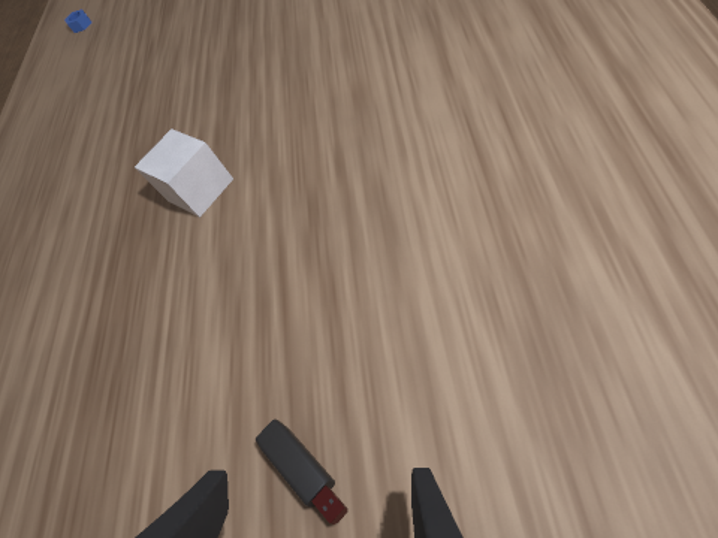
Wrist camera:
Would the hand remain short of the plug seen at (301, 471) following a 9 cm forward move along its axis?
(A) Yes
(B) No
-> (B) No
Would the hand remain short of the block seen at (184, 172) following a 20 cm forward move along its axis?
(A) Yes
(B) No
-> (B) No
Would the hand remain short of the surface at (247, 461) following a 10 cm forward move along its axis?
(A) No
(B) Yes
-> (A) No
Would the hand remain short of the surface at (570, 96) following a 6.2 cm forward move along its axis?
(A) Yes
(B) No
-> (A) Yes
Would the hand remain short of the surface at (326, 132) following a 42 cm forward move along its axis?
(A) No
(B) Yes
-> (A) No
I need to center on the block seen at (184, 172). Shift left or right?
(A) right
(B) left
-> (B) left
